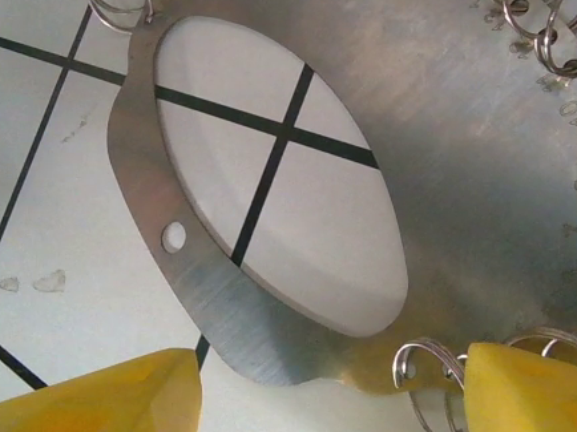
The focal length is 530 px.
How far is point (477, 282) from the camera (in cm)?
11.3
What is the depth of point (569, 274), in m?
0.106
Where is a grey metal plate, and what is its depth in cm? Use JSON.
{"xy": [496, 181], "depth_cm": 11.6}
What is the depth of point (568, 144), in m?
0.111
